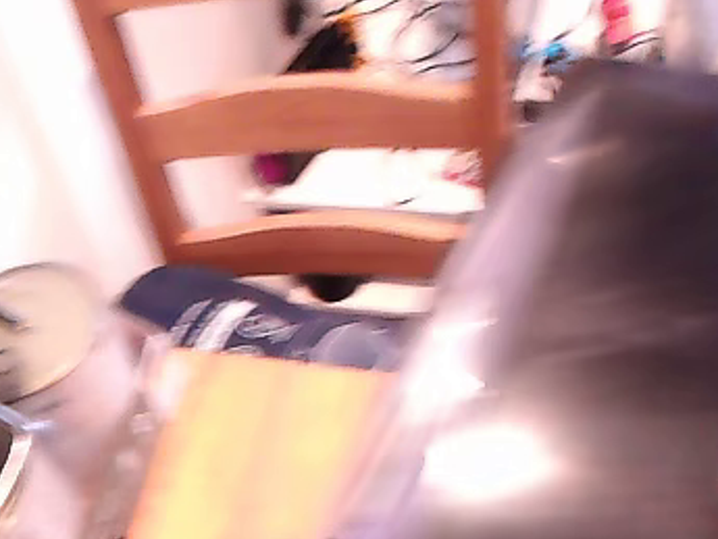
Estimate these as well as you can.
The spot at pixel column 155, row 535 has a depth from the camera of 55.6 centimeters.
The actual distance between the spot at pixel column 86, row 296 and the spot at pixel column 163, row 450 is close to 11.5 centimeters.
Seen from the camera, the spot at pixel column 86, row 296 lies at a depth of 55.6 centimeters.
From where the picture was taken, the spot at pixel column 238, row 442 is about 59.2 centimeters away.
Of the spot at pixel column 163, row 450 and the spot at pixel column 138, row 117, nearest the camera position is the spot at pixel column 163, row 450.
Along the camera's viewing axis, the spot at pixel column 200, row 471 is 58.1 centimeters out.
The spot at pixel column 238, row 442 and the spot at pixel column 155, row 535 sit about 7.9 centimeters from each other.
